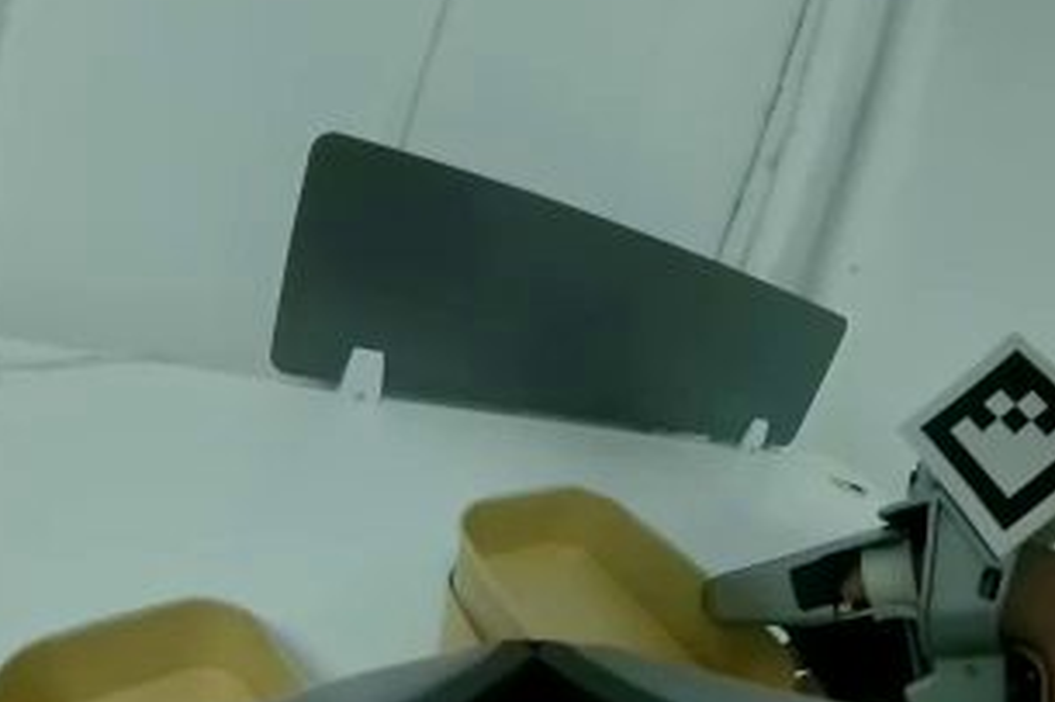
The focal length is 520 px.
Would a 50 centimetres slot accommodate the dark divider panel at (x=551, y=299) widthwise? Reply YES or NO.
YES.

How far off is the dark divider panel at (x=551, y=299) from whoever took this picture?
56.3 centimetres.

